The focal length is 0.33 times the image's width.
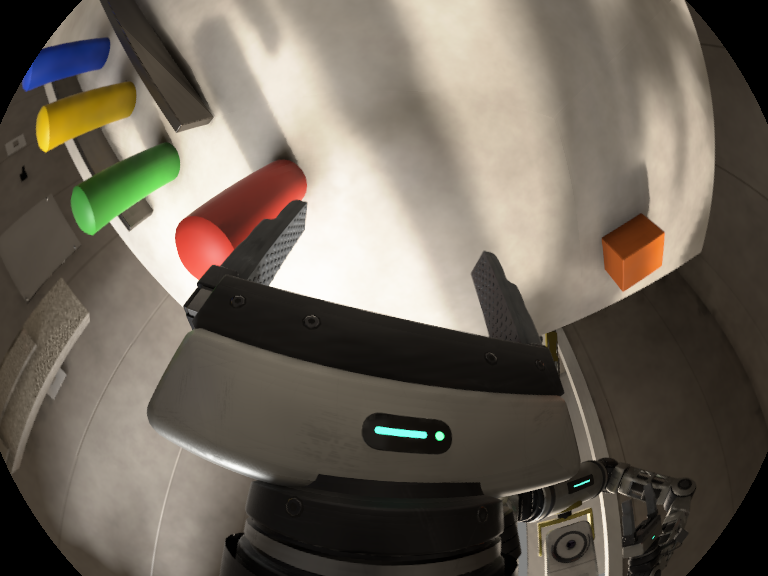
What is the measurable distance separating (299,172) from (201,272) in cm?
13.2

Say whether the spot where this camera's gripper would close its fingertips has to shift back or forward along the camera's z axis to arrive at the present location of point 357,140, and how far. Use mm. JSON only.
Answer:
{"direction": "forward", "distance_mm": 46}

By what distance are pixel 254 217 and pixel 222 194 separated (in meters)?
0.03

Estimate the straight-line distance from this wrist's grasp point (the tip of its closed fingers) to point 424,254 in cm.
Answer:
12.6

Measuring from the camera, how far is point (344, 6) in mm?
111

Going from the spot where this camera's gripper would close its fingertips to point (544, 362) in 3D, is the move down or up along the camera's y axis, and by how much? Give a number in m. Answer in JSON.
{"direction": "down", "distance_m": 0.055}

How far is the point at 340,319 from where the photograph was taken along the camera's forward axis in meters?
0.06

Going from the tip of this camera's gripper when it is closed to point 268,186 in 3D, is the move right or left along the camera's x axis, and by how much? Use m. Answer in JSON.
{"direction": "left", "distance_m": 0.093}

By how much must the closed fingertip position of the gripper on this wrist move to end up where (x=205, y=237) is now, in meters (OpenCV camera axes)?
(-0.105, 0.002, -0.037)

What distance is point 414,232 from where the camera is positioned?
25.3 centimetres

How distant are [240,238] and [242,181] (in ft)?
0.20

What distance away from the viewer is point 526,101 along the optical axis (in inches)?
6.06

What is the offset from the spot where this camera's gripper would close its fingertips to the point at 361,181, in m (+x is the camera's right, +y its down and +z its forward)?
(-0.028, -0.070, 0.072)

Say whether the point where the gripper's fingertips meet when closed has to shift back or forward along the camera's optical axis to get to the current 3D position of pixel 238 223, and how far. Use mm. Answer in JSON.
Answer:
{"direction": "back", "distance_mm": 22}

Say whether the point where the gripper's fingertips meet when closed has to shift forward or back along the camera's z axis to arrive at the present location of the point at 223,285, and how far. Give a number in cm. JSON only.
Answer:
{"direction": "back", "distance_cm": 9.0}

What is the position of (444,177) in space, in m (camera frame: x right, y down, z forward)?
(0.056, -0.102, 0.213)

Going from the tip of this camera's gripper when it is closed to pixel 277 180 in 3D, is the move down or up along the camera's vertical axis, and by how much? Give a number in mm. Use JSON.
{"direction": "up", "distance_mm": 56}

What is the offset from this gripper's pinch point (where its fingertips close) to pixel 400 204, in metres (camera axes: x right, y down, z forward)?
(0.009, -0.051, 0.085)

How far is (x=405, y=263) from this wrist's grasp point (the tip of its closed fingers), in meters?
0.13

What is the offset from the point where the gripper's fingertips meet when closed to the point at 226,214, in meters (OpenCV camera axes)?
(-0.098, -0.012, -0.027)
